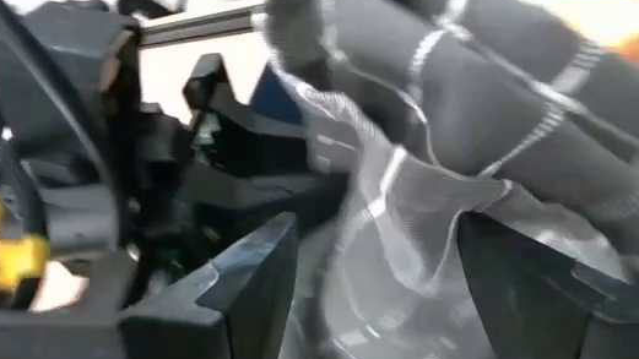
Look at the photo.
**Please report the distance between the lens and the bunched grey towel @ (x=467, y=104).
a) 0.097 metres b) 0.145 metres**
a

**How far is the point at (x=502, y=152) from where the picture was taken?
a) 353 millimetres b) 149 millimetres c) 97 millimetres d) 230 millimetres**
c

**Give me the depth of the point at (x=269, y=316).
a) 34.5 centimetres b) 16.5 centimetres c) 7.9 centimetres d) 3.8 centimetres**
c

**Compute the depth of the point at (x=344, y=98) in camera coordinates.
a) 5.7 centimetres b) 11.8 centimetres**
b

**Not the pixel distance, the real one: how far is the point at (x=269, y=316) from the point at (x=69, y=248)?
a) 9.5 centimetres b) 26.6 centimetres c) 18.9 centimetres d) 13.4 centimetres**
d

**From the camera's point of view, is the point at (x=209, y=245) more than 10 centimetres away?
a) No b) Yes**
b

